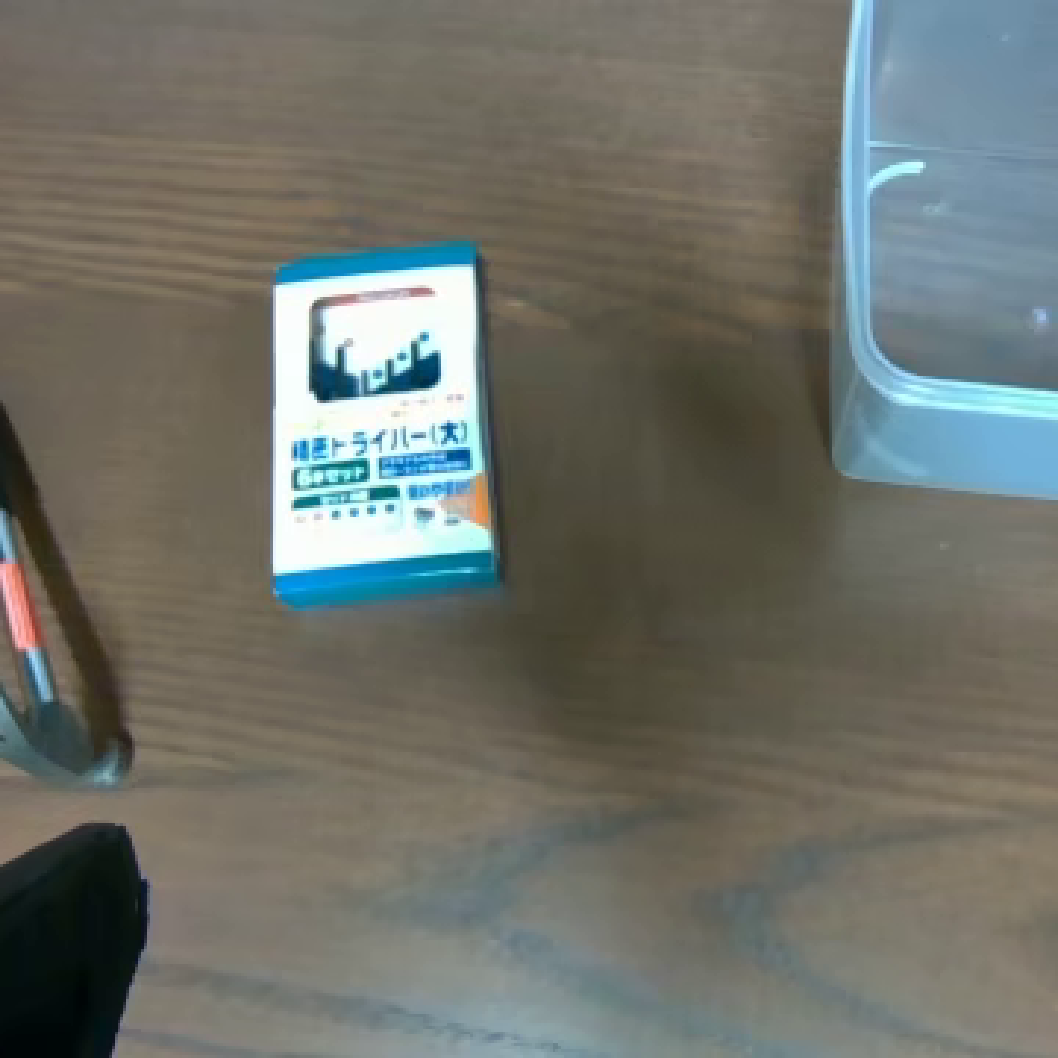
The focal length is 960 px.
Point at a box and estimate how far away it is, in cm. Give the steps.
Location: (380, 401)
Opposite edges: (275, 433), (486, 417)
Apparent span = sqrt((486 - 275)^2 + (433 - 417)^2) = 212 px
True span ≈ 7.7 cm
Depth = focal length * true span / apparent span = 960 * 7.7 / 212 = 34.9 cm
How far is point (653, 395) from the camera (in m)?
0.377
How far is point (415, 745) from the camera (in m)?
0.330
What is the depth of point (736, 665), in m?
0.342
